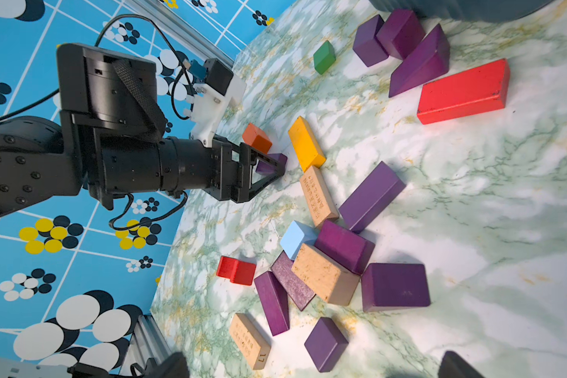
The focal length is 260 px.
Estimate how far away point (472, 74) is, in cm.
19.4
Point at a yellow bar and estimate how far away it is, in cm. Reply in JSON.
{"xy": [305, 145], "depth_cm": 32.3}
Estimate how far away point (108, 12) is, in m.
0.60
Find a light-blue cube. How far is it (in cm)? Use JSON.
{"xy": [300, 234], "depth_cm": 25.9}
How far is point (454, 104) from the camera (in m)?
0.20
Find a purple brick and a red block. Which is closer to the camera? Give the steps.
Purple brick: at (380, 187), depth ≈ 22.5 cm
Red block: at (470, 92), depth ≈ 19.1 cm
Comparison: 19.1 < 22.5
Closer: red block
